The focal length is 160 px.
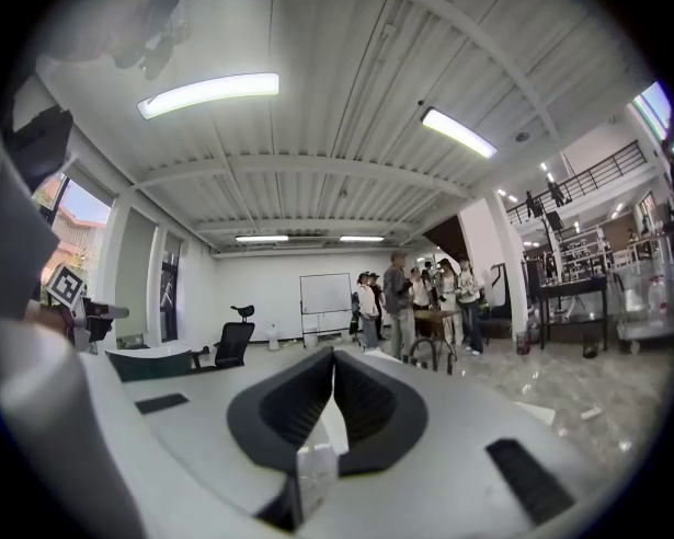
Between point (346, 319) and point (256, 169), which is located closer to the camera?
point (256, 169)

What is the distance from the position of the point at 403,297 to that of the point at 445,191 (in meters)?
2.03

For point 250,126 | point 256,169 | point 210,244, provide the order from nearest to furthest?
point 250,126
point 256,169
point 210,244

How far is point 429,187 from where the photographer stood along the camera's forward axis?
7.705 ft

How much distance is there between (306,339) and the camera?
3.74 metres

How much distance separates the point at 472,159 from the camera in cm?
182.2

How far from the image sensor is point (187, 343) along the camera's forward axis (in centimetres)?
245.9

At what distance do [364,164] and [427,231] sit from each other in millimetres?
3382

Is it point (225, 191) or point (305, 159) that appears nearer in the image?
point (305, 159)

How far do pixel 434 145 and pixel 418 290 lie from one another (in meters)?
2.75

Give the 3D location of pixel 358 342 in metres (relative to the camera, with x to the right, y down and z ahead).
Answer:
(0.512, 1.700, 3.665)

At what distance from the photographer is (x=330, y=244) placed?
495.2 centimetres

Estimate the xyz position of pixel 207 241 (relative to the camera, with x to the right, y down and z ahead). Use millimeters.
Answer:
(-3133, -665, 3361)

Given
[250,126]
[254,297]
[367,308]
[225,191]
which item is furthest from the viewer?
[254,297]

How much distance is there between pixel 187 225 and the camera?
2.53 meters

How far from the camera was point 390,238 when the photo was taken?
4554 millimetres

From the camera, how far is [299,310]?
174.71 inches

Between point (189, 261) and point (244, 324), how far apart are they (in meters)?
2.44

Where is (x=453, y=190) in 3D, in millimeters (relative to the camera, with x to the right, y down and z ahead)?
(2078, -1405, 2422)

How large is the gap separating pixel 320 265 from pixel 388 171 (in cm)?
325.3

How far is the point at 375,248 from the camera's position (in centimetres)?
503.9

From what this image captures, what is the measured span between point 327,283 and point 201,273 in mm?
3072
